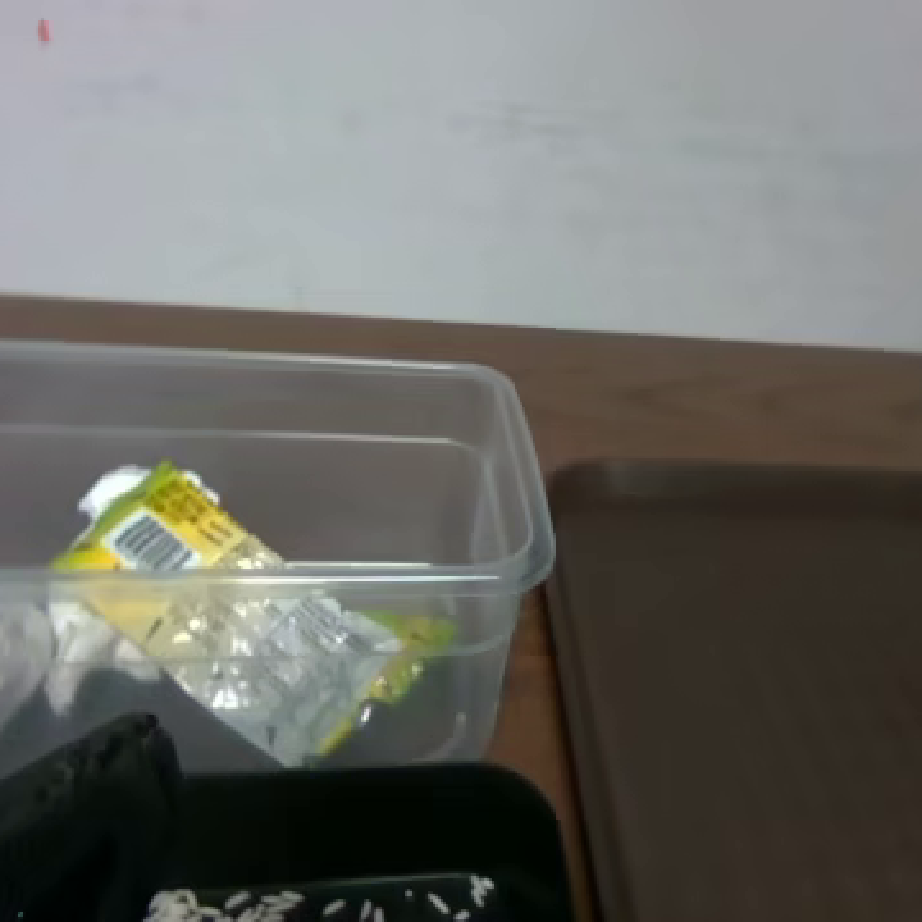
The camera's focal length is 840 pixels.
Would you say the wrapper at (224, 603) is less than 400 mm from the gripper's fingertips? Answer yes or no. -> yes
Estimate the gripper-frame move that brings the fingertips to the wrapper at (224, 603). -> left 90 mm, then down 60 mm, then forward 113 mm
